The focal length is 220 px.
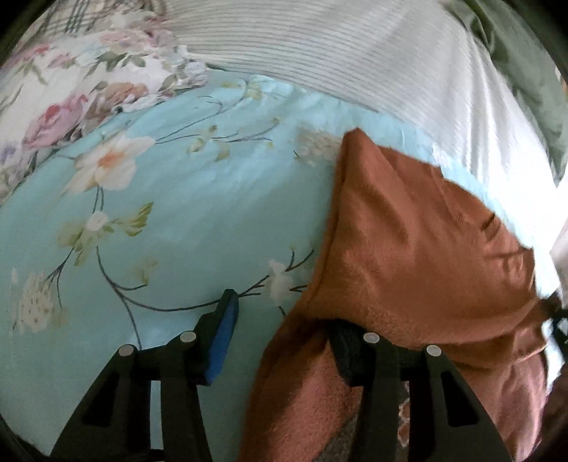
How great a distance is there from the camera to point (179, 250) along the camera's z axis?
0.125 metres

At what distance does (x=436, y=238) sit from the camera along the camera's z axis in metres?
0.170

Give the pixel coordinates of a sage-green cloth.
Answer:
(525, 71)

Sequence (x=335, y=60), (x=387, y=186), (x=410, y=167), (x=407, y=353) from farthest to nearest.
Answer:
(x=335, y=60) > (x=410, y=167) > (x=387, y=186) > (x=407, y=353)

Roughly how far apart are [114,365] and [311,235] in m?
0.139

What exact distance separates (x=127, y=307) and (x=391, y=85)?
45.9 centimetres

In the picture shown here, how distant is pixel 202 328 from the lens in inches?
3.19

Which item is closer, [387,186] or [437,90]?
[387,186]

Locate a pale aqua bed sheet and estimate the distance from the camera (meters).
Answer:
(184, 234), 0.133 meters

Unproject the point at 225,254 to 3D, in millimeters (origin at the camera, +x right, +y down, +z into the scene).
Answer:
(-34, 9, 131)

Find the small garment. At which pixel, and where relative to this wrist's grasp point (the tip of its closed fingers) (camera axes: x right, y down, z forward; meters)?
[419, 248], offset (0.115, -0.027, 0.025)

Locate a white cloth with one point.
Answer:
(319, 46)

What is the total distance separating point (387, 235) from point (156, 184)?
180 millimetres

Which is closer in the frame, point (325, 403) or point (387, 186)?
point (325, 403)

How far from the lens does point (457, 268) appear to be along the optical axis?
0.156 meters

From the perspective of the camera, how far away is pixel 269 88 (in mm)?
272

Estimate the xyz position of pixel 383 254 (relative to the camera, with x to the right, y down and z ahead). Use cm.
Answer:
(6.9, 1.0, 13.6)

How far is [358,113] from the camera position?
0.915 ft

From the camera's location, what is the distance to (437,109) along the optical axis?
27.3 centimetres

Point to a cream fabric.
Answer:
(71,92)

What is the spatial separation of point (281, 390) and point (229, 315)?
4.3cm

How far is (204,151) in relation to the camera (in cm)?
17.9
